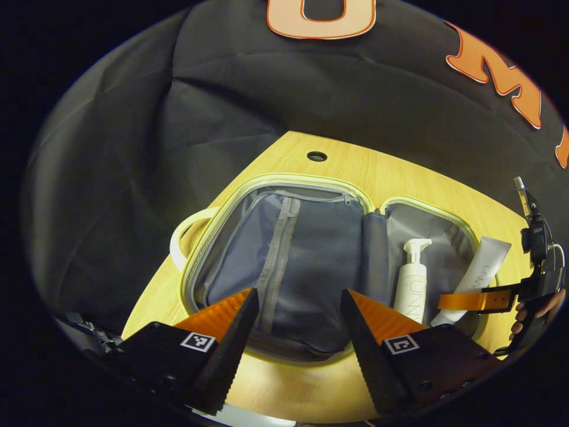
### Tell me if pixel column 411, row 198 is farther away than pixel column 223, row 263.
yes

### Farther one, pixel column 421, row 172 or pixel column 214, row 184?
pixel column 214, row 184

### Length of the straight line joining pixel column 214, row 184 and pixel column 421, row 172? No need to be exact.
859 mm

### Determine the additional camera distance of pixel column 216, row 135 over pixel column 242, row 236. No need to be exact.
371 mm

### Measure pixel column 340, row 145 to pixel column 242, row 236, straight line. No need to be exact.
512 mm

